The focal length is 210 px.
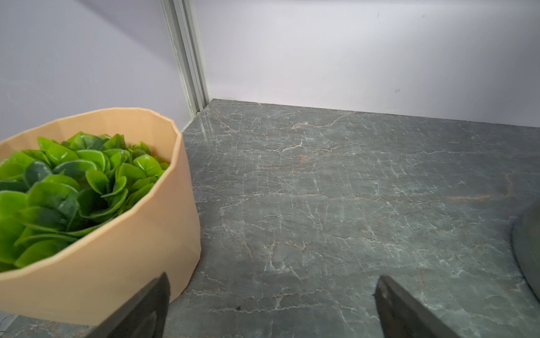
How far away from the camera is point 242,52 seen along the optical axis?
40.5cm

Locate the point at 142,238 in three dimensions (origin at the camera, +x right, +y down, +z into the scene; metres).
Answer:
(-0.069, 0.035, 0.112)

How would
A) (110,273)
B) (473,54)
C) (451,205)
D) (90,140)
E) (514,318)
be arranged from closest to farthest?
(110,273)
(90,140)
(514,318)
(451,205)
(473,54)

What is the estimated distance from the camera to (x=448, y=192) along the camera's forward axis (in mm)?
266

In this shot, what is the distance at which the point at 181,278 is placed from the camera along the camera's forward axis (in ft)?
0.564

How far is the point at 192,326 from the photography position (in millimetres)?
171

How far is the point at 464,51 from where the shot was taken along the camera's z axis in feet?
1.089

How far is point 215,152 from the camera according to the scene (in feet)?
1.096

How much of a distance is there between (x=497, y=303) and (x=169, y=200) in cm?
27.4

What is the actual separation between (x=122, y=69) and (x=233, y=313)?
33.4 centimetres

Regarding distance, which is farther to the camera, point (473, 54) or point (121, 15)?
point (473, 54)

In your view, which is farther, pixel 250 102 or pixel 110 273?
pixel 250 102

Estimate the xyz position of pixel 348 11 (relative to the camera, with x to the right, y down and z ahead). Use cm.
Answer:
(12.3, -23.3, 33.5)

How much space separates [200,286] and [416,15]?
0.446m

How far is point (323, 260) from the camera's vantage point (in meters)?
0.207

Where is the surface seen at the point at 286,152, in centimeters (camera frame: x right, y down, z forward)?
(2.7, -2.5, 33.0)

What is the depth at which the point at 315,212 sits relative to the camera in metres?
0.247

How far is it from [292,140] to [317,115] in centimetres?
9.3

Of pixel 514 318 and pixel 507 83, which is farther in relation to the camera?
pixel 507 83

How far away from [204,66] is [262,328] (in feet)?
1.442

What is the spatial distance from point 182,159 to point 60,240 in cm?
7.0

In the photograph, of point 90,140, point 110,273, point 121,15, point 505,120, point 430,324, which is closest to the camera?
point 430,324

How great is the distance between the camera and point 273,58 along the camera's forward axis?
40.0cm
